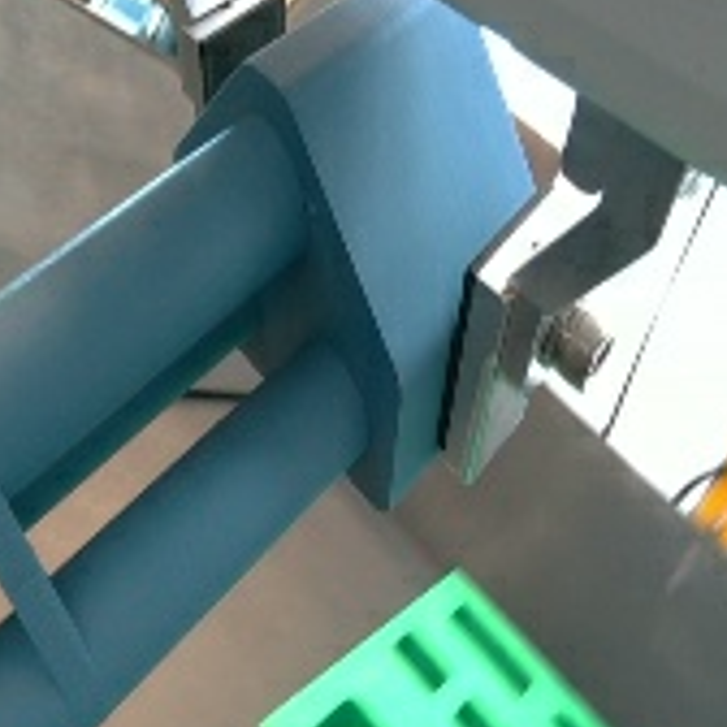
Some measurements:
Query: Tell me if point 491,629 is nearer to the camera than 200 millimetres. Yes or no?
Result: no
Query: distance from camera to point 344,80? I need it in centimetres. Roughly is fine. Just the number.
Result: 12
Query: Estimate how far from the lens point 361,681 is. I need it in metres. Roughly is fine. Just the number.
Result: 0.29
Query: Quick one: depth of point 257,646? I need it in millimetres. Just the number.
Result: 354
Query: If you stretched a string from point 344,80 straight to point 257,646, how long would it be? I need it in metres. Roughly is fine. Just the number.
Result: 0.29
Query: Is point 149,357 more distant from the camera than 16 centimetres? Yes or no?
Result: no
